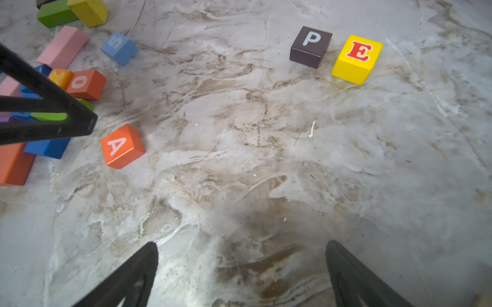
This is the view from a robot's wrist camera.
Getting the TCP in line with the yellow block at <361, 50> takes 10cm to the right and 9cm up.
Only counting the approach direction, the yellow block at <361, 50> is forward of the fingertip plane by 11cm.
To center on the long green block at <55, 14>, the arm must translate left.
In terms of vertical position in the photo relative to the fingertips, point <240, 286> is further down.
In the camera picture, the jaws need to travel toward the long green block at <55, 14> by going up.
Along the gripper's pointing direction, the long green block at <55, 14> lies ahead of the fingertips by 25cm.
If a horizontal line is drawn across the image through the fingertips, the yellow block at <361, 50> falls above it.
